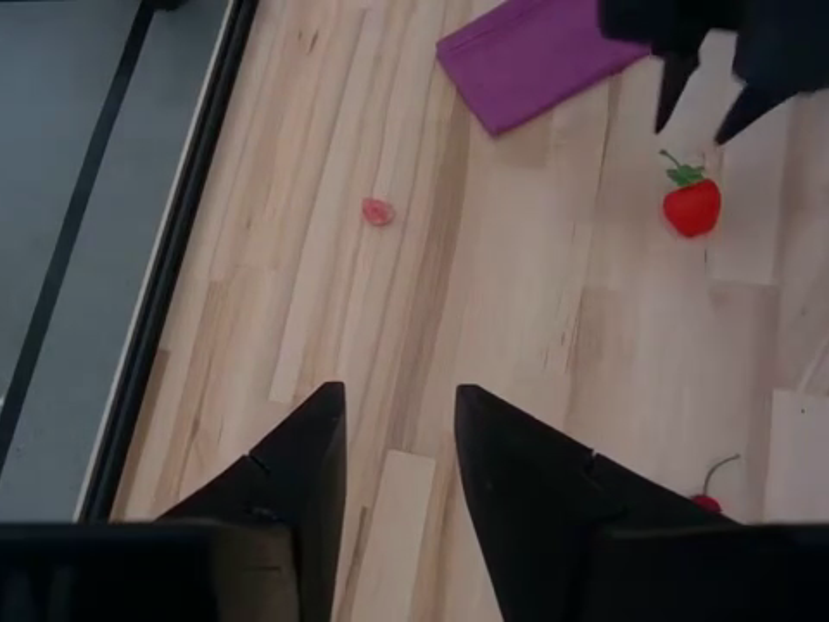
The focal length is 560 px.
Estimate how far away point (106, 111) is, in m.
1.82
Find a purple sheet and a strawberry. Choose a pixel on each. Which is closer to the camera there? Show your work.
Purple sheet: at (531, 52), depth ≈ 52.2 cm
Strawberry: at (693, 201), depth ≈ 42.7 cm
Depths: 42.7 < 52.2
Closer to the camera: strawberry
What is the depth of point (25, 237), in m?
1.77
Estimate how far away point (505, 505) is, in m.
0.08
